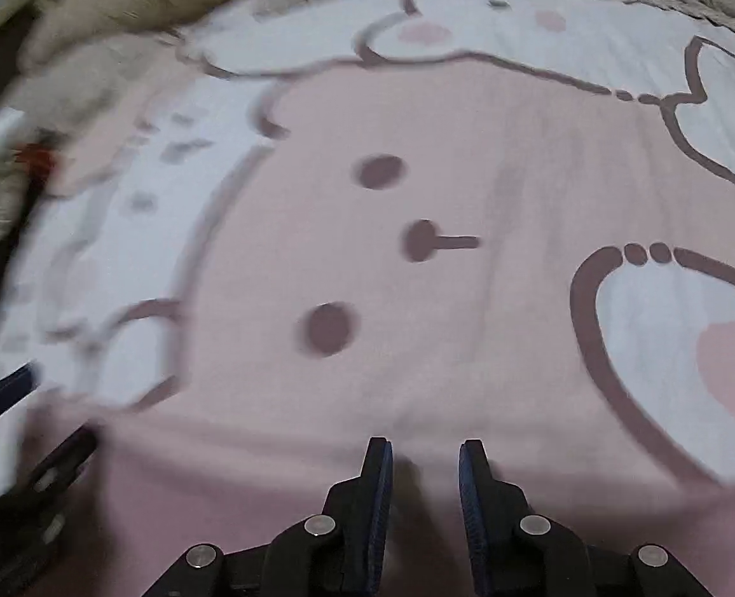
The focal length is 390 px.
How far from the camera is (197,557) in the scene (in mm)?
62

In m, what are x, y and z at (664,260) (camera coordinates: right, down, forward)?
(0.126, -0.021, 0.134)

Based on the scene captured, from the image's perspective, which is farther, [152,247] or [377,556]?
[152,247]

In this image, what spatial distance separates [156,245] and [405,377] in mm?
180

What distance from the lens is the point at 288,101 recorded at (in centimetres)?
24.8

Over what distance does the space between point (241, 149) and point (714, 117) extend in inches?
12.16

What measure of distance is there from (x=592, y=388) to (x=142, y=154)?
14.23 inches

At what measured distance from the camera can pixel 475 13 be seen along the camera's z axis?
10.12 inches

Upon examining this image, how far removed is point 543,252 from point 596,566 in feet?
0.405

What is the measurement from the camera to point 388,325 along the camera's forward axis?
0.506ft

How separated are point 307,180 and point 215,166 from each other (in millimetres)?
80

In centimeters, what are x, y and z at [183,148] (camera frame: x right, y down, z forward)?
(-14.3, -11.7, 26.4)

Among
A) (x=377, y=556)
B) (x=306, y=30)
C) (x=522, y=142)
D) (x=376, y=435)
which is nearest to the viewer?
(x=377, y=556)

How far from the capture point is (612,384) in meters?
0.120

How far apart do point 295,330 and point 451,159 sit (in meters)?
0.110

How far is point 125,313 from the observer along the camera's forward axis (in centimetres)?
20.5

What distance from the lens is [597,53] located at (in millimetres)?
206

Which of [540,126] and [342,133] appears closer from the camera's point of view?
[540,126]

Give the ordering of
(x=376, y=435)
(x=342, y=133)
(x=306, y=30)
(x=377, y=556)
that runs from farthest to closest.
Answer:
(x=306, y=30) > (x=342, y=133) > (x=376, y=435) > (x=377, y=556)

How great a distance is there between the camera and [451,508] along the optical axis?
0.118 metres

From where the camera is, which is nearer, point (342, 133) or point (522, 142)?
point (522, 142)

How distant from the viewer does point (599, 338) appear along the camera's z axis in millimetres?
129

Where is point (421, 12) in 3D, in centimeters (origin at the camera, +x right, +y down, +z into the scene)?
(3.5, -25.2, 27.5)
